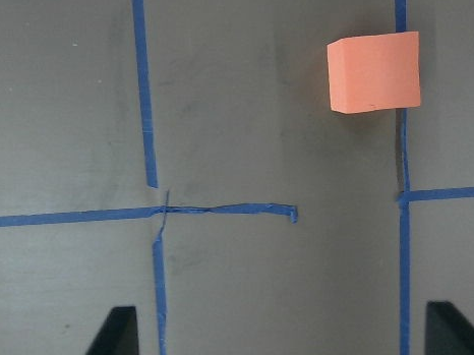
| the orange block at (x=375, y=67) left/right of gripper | right |
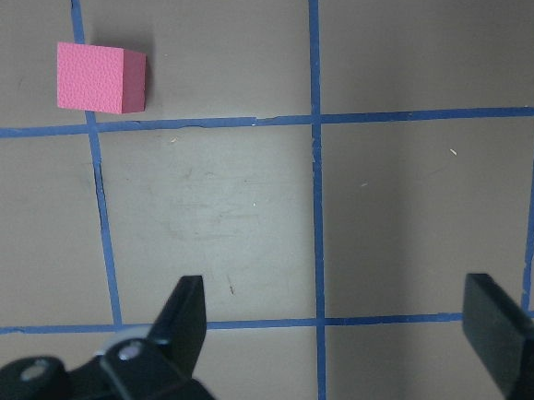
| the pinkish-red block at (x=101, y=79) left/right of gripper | left |
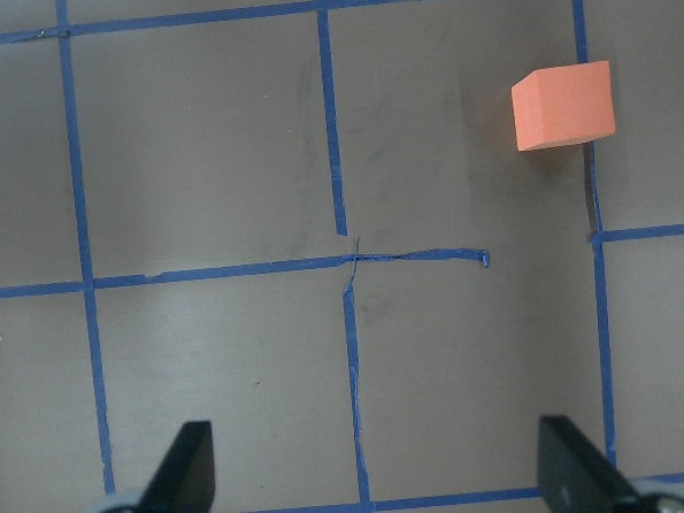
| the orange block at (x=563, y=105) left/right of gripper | right |
